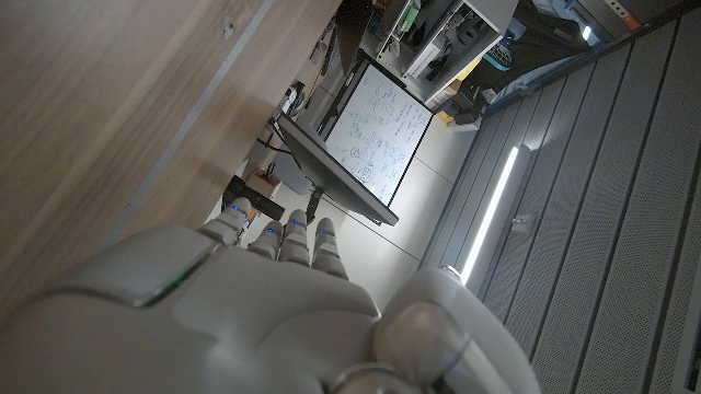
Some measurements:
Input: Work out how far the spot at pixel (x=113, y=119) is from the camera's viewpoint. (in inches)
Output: 6.9 in
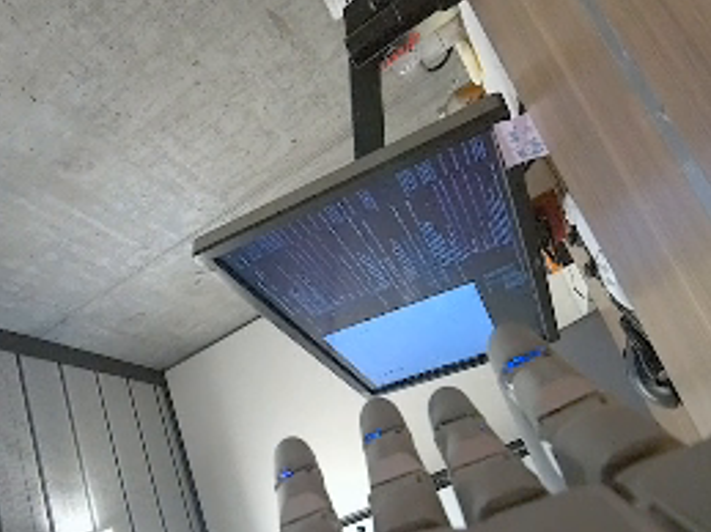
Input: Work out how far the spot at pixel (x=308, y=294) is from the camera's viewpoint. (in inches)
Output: 34.5 in
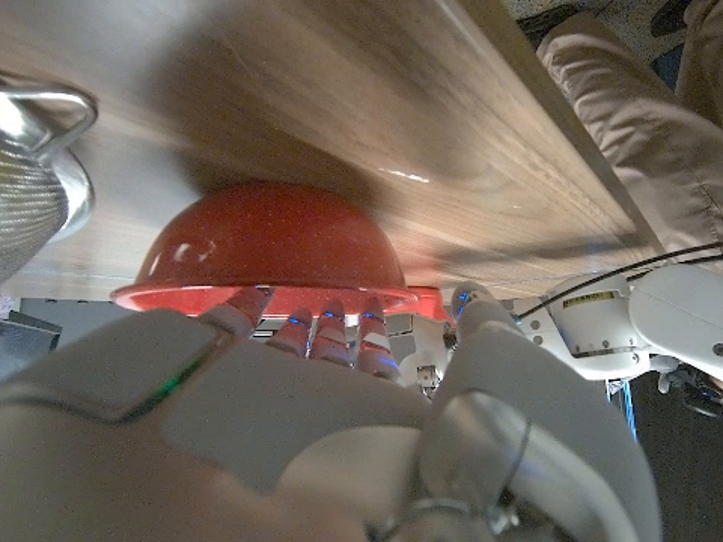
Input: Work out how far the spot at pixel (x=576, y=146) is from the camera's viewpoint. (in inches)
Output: 5.5 in
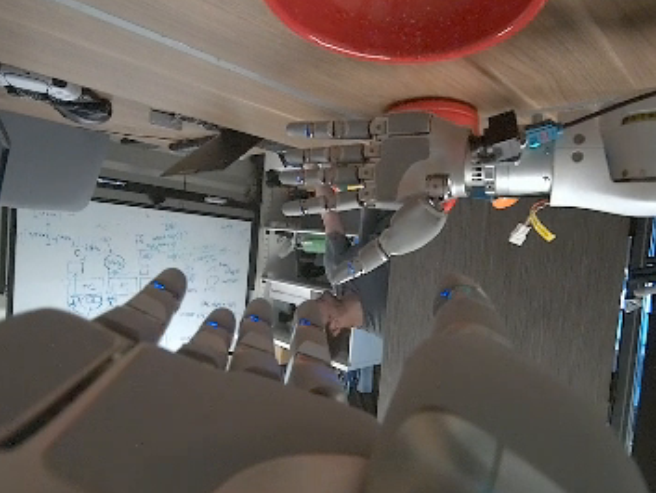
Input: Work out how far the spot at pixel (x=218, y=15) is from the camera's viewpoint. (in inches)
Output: 15.8 in
